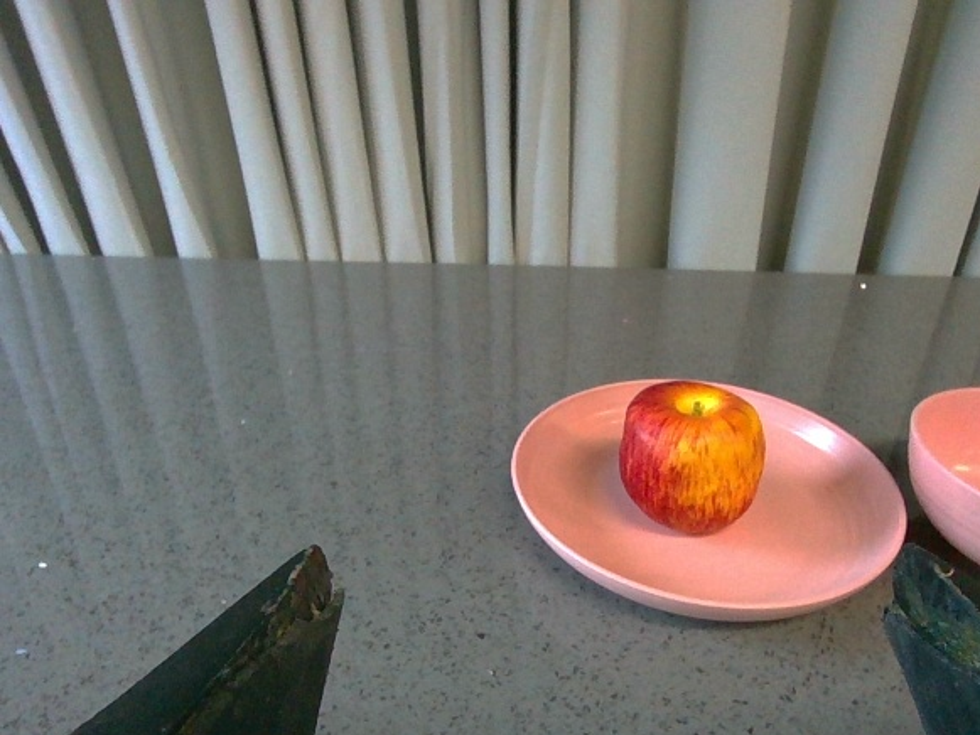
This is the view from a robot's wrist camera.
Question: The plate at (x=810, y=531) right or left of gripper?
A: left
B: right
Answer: B

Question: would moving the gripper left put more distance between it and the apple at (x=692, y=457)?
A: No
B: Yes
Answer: B

